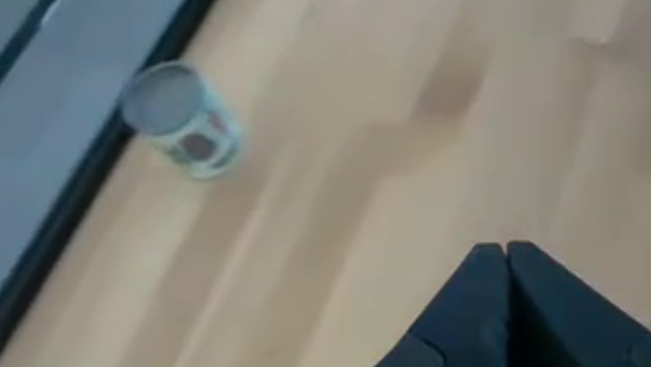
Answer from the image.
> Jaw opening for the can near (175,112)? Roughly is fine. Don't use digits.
six centimetres
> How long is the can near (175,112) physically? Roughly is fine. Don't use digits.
ten centimetres
